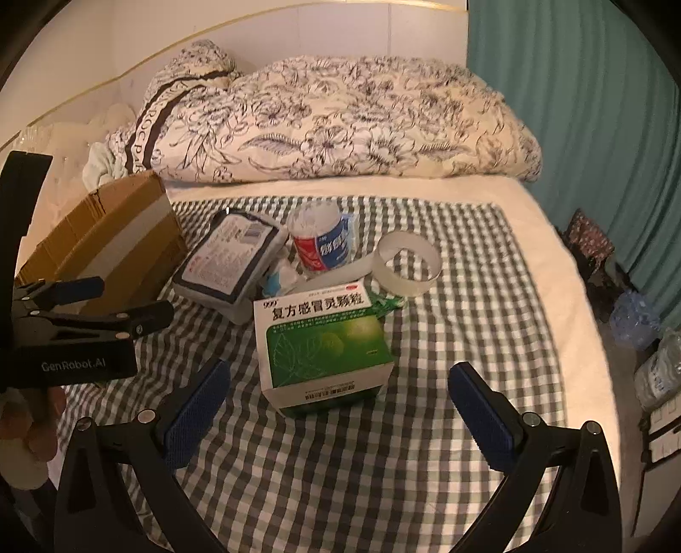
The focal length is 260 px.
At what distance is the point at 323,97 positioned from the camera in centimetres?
50.0

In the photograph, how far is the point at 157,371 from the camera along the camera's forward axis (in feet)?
0.800

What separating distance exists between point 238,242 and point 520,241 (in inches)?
16.07

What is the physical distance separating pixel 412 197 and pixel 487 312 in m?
0.265

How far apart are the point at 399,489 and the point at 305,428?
0.323 feet

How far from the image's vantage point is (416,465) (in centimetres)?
17.5

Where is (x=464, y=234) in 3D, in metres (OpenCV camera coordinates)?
(0.188, -0.078, 0.361)

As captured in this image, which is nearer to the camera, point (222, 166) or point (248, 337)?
point (248, 337)

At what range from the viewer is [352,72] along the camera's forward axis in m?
0.546

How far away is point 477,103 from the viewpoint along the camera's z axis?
1.510 feet

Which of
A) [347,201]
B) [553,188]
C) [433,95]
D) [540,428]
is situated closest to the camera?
[540,428]

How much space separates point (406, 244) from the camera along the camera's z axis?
335mm

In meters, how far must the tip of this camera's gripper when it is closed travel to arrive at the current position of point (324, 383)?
0.048

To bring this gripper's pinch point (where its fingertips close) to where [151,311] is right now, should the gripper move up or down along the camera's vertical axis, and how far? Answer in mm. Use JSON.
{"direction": "up", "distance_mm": 21}

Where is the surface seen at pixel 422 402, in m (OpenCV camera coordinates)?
(0.074, 0.105, 0.213)

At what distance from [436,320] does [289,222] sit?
19.4 centimetres

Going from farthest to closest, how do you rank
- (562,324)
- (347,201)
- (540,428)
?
(347,201) → (562,324) → (540,428)

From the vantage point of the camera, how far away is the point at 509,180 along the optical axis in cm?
50.9

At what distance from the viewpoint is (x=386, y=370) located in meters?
0.177

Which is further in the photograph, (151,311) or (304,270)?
(304,270)

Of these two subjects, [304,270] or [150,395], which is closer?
[150,395]

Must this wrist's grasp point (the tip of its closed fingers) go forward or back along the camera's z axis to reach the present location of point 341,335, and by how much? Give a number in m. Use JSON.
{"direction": "forward", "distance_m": 0.052}

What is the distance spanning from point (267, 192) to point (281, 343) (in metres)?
0.409

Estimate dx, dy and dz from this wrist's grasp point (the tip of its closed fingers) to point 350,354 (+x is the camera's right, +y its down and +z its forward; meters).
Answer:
(0.006, 0.010, 0.042)

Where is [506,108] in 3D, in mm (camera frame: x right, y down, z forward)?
(455, -484, 485)

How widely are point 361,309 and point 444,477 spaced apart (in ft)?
0.529

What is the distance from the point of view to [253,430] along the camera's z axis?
204 millimetres
